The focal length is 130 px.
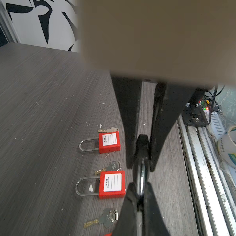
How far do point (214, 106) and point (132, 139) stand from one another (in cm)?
44.2

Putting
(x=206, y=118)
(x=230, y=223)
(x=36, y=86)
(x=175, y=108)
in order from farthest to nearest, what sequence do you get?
(x=36, y=86) > (x=206, y=118) > (x=230, y=223) > (x=175, y=108)

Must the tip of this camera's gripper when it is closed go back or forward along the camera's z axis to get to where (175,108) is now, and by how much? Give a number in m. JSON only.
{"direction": "back", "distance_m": 0.017}

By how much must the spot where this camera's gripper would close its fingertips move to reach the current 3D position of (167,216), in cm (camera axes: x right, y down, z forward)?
(7.3, 11.3, 13.0)

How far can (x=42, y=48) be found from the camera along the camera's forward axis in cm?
63.8

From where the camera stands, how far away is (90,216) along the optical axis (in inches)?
9.10

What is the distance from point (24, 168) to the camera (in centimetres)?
28.7

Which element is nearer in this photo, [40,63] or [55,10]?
[40,63]

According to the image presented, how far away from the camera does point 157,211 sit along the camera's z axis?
0.065 metres

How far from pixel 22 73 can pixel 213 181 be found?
2.089 feet

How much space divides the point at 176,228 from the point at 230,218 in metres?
0.103

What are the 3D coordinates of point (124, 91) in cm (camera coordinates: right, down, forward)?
(0.5, -1.5, 8.0)

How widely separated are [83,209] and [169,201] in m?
0.151

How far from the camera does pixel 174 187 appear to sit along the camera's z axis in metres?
0.253

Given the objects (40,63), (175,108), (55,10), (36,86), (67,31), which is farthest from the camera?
(67,31)

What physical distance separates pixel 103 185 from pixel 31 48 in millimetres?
660

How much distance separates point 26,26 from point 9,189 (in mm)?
680

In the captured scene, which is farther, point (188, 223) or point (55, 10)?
point (55, 10)

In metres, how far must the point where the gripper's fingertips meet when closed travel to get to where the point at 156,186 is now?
0.190

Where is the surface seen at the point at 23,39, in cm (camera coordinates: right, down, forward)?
(-44.3, -35.6, 70.4)

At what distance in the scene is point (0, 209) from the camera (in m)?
0.247

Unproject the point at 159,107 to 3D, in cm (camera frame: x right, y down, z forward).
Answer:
(2.7, -0.6, 8.2)

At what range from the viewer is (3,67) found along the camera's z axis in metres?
0.521

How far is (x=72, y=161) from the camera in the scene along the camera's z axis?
293 millimetres

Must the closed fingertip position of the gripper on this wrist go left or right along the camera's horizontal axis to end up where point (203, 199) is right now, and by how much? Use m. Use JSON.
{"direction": "right", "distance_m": 0.151}

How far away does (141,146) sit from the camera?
3.92 inches

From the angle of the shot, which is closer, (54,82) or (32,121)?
(32,121)
